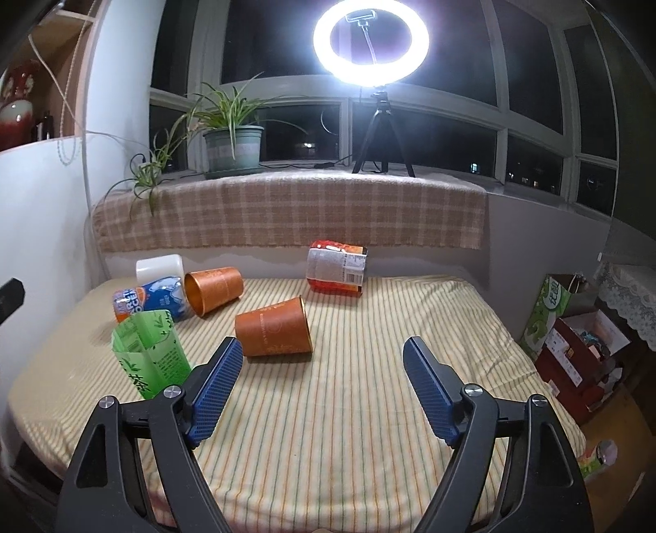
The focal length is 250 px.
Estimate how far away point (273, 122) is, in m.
1.048
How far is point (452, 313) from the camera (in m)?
0.356
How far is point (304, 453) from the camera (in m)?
0.181
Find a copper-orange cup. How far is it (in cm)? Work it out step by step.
Location: (274, 330)
Endpoints: (267, 307), (277, 354)
Apparent size = sqrt((277 - 267)**2 + (354 - 307)**2) = 48 px
Physical size ~ 5.5 cm
Depth = focal length * physical size / apparent size = 250 * 5.5 / 48 = 28.6 cm
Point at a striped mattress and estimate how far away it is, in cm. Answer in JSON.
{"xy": [329, 441], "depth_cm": 19.3}
